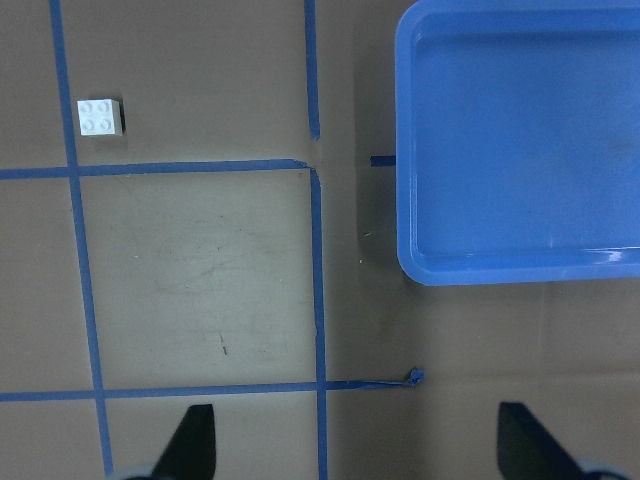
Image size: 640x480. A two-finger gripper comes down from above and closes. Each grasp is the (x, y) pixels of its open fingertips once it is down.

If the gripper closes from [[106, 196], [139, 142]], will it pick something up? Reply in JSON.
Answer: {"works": false, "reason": "misses"}

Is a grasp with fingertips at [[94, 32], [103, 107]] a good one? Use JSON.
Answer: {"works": false, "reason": "finger_hits_object"}

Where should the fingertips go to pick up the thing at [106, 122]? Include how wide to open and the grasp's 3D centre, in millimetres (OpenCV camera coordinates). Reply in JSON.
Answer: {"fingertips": [[75, 121], [131, 116]], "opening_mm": 54, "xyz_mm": [-212, -119, 449]}

